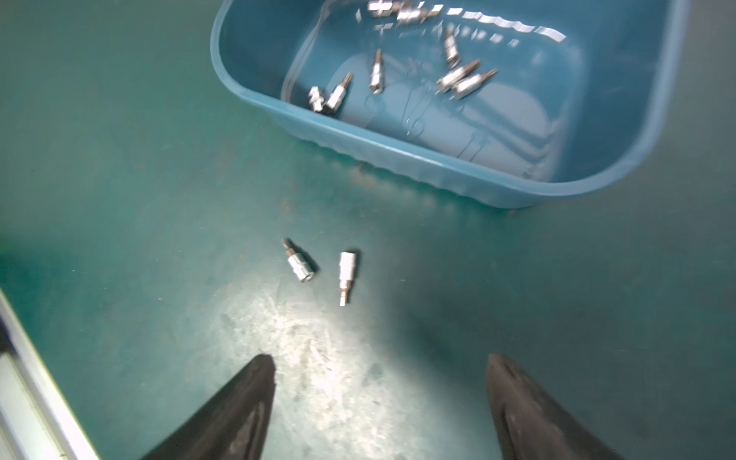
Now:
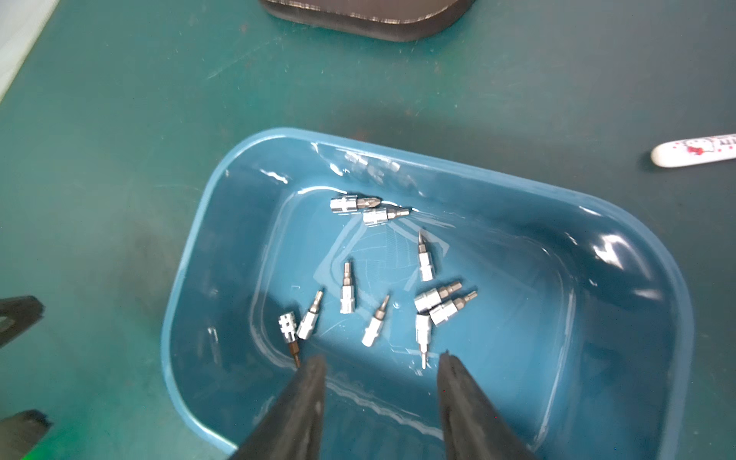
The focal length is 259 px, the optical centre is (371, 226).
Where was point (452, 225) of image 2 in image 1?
[476, 21]
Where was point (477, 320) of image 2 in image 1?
[496, 93]
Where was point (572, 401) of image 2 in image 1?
[580, 139]
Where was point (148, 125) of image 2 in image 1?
out of view
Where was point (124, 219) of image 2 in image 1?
[156, 23]
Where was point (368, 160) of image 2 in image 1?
out of view
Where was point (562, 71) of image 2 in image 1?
out of view
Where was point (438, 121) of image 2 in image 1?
out of view
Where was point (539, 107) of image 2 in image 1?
out of view
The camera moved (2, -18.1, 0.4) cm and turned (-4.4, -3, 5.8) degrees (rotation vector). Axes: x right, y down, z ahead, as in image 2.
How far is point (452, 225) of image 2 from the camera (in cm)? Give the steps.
Match in image 1: (476, 21)
Lens distortion: small, but non-square pixels can throw off triangulation
Depth by eye ≈ 19.2 cm
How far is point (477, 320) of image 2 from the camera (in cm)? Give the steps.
Match in image 1: (496, 93)
Lens distortion: small, but non-square pixels can throw off triangulation
Depth by eye ≈ 18.1 cm
